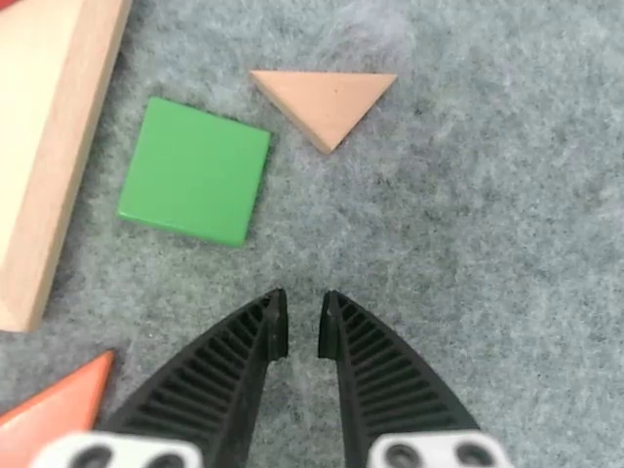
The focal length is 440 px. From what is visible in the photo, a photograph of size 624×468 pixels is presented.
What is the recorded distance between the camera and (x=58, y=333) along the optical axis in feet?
0.386

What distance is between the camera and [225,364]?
95mm

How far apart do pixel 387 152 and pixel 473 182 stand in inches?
1.31

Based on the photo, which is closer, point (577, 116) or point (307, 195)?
point (307, 195)

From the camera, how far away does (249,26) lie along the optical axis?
13.5 centimetres

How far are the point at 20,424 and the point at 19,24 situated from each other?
0.104m

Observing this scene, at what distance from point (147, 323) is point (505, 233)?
12.0 cm

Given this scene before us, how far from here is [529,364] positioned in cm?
15.4

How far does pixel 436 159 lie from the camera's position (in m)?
0.149

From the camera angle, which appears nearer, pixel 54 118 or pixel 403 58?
pixel 54 118

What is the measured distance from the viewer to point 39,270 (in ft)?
0.356

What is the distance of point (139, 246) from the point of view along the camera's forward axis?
0.407 ft

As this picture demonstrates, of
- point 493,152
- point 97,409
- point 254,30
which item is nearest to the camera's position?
point 97,409

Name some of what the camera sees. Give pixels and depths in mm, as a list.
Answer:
- green square (195, 172): 120 mm
- tan triangle (326, 98): 133 mm

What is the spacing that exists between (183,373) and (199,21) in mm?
101

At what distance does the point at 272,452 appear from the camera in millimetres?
129

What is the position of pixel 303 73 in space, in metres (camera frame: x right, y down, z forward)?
(-0.006, -0.048, 0.132)

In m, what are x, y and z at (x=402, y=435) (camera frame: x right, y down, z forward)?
(0.014, 0.034, 0.076)
